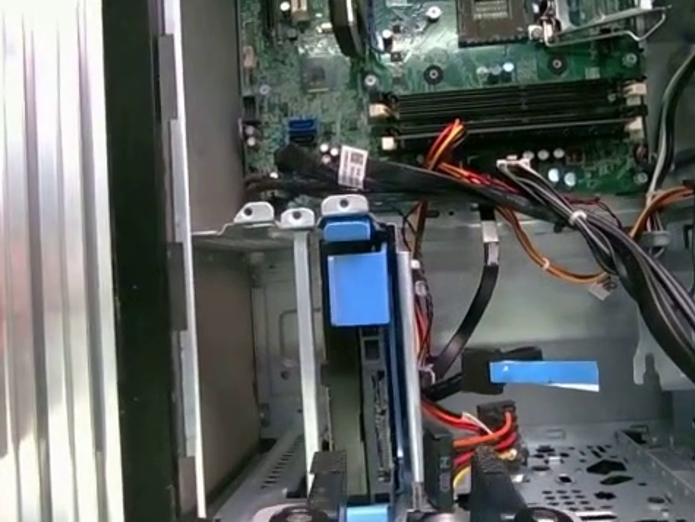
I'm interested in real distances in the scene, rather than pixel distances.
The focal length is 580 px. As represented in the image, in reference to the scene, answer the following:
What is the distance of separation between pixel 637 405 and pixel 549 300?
0.083 m

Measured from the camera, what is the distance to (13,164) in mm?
400

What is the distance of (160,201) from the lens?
0.676 ft

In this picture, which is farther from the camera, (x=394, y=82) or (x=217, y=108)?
(x=394, y=82)

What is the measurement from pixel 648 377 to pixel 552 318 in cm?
7.4

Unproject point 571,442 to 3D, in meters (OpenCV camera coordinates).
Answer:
(0.135, 0.109, 0.346)

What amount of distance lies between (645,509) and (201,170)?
0.838 feet

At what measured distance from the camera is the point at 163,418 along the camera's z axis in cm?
20.3

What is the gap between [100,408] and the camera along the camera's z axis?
391 mm

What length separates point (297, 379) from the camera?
370 millimetres

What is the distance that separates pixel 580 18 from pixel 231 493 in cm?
32.4

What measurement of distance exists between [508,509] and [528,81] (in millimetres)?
288

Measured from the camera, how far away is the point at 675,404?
0.331 meters

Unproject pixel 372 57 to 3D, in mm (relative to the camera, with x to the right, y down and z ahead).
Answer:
(16, -126, 355)

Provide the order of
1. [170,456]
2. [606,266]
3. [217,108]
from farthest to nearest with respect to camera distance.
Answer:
[217,108] > [606,266] > [170,456]

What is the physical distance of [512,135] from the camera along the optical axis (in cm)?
33.1

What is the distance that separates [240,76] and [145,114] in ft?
0.558

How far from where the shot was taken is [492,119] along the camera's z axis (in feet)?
1.124

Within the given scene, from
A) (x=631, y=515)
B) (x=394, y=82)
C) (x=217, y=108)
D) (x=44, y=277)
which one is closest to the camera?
(x=631, y=515)

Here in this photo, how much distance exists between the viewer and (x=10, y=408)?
39.9cm

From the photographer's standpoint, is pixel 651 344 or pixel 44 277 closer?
pixel 651 344

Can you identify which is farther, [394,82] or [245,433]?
[394,82]

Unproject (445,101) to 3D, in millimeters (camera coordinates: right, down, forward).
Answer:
(59, -96, 345)
